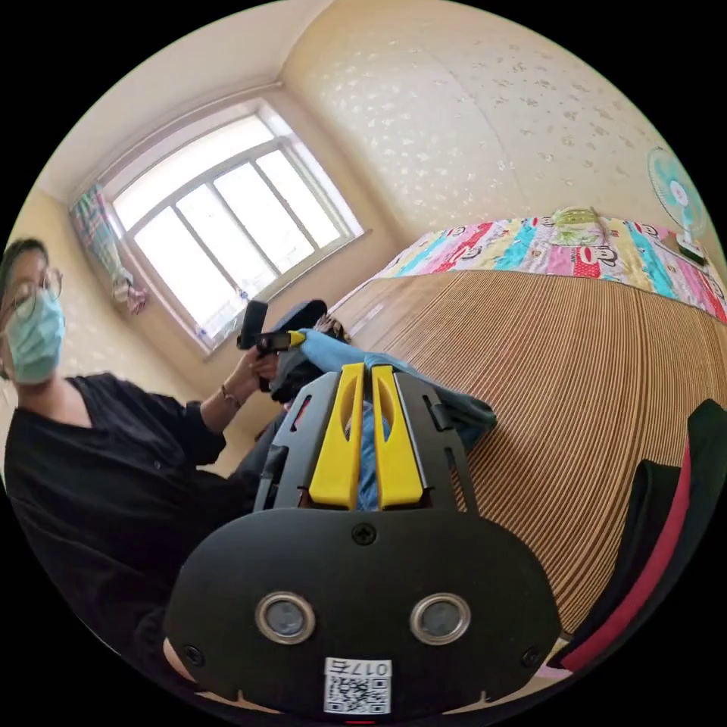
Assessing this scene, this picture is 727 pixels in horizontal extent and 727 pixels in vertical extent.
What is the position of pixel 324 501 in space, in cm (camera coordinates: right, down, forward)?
(-1.3, 4.1, 5.8)

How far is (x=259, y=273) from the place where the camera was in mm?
1894

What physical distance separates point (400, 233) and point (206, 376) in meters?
2.571

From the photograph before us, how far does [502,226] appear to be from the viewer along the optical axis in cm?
112.2

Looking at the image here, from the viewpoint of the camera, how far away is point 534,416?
340mm

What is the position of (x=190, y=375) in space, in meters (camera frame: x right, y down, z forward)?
(-1.662, 0.044, 1.620)

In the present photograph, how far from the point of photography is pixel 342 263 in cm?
208.3

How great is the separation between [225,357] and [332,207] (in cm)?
199.0

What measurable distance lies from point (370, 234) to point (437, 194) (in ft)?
2.916

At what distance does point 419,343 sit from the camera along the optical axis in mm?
720

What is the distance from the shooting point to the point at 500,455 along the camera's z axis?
33.5 cm

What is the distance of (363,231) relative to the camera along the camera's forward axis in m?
2.064

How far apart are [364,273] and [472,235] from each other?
1.239 m

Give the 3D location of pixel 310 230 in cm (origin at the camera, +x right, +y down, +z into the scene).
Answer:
(-60.9, -156.4, 202.8)

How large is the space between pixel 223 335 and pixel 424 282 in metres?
1.821

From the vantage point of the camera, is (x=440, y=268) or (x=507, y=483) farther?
(x=440, y=268)

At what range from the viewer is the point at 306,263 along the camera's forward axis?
204.0 cm

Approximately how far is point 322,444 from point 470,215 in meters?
2.080

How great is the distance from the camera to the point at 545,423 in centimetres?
31.6

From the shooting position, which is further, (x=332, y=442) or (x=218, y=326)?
(x=218, y=326)

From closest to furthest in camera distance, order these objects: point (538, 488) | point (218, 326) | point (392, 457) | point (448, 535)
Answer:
point (448, 535), point (392, 457), point (538, 488), point (218, 326)

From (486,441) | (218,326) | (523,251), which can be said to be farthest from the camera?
(218,326)
